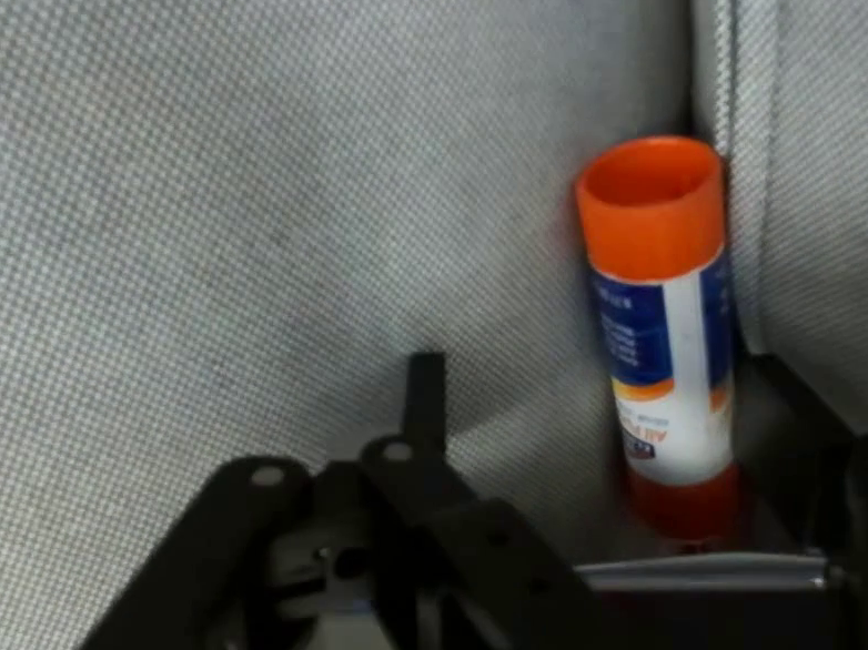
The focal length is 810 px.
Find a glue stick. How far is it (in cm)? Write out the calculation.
Pixel: (663, 331)
Edge pixels: (603, 346), (736, 336)
Span in the image = sqrt((736 - 603)^2 + (346 - 336)^2) = 133 px
True span ≈ 2.8 cm
Depth = focal length * true span / span in the image = 810 * 2.8 / 133 = 17.1 cm
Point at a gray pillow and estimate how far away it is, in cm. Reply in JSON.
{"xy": [121, 240], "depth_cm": 11.7}
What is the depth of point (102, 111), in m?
0.109
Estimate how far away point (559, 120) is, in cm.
14.9
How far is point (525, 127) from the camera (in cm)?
14.5
